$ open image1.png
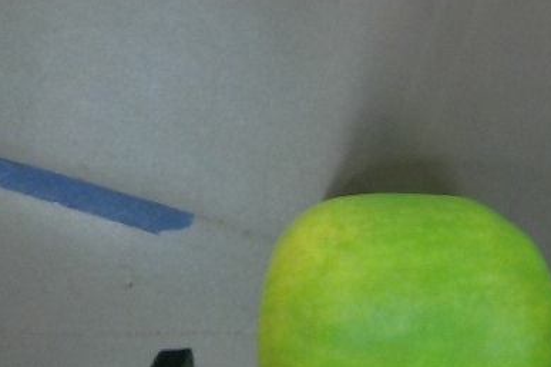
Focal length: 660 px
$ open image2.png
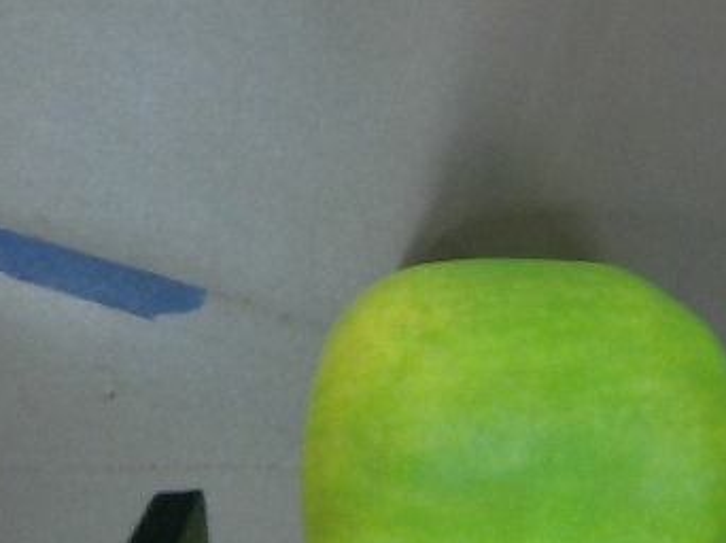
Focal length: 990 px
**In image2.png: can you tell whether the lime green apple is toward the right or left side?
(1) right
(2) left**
1

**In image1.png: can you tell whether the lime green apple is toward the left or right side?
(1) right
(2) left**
1

